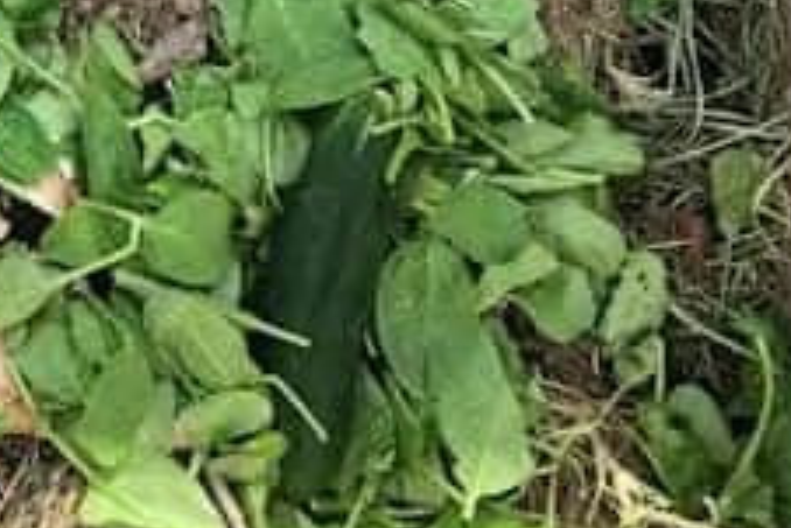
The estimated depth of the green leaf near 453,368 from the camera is 1105 millimeters.
